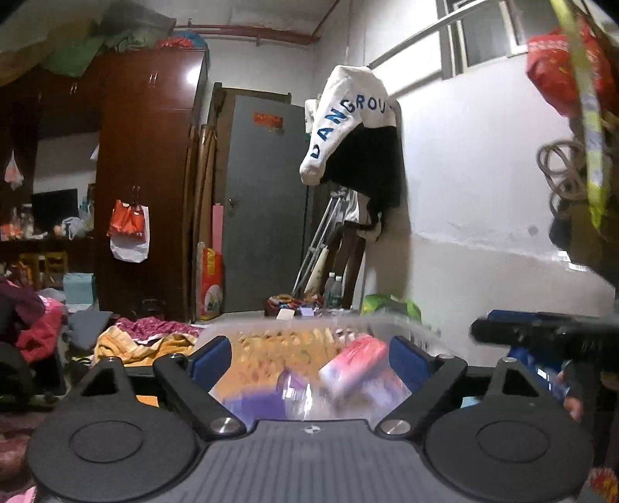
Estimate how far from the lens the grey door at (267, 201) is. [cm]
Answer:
251.7
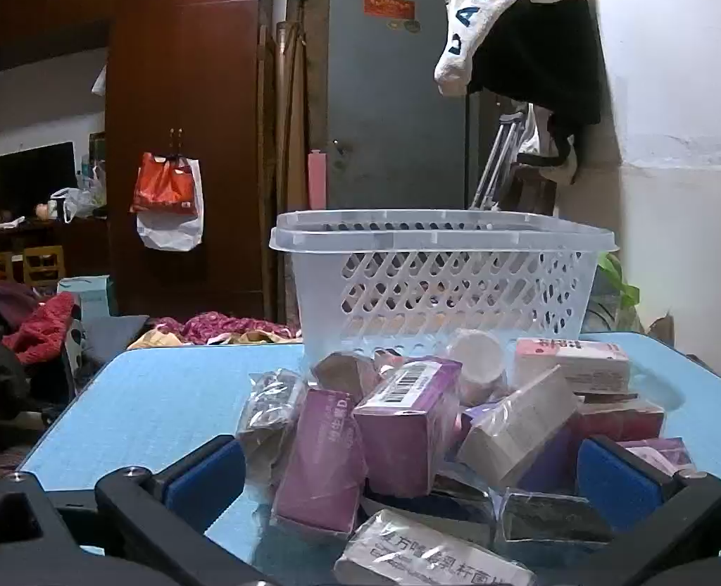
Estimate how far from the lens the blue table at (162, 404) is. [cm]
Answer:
38.9
